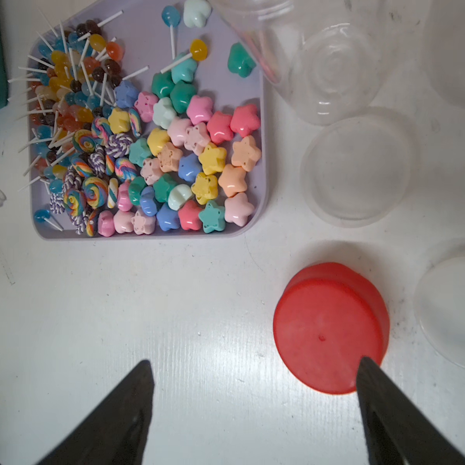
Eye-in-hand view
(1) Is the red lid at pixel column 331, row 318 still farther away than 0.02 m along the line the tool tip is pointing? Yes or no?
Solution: Yes
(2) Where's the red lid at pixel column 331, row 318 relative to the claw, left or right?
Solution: Right
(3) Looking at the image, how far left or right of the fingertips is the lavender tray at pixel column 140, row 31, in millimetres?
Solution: 107 mm left
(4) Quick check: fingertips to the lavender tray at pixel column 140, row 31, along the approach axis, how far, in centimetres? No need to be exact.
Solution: Roughly 24 cm
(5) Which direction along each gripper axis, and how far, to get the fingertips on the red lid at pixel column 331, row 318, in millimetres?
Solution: 47 mm right; 24 mm down; 51 mm forward
